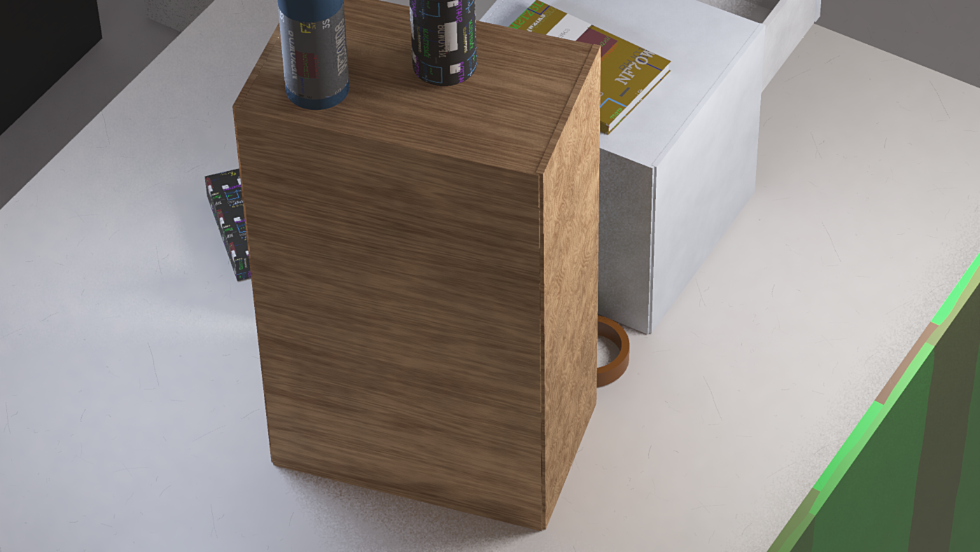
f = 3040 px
Question: I'd like the distance from the camera to the surface at x=573, y=298.
A: 3.3 metres
B: 1.7 metres
Answer: A

Question: Estimate depth: the surface at x=453, y=487.
A: 3.4 metres
B: 1.7 metres
Answer: A

Question: What's the distance from my viewpoint to the surface at x=405, y=487?
A: 0.4 metres
B: 1.7 metres
C: 3.4 metres
D: 0.9 metres
Answer: C

Question: From where this photo was taken, how far away is the surface at x=889, y=326?
A: 1.7 metres
B: 3.6 metres
C: 7.7 metres
Answer: B

Question: For the surface at x=563, y=5 and the surface at x=311, y=26, which is farther from the camera?
A: the surface at x=311, y=26
B: the surface at x=563, y=5
Answer: B

Question: Can you tell how far the surface at x=330, y=416 is from the camera?
A: 14.7 metres
B: 3.4 metres
C: 1.6 metres
D: 7.1 metres
Answer: B

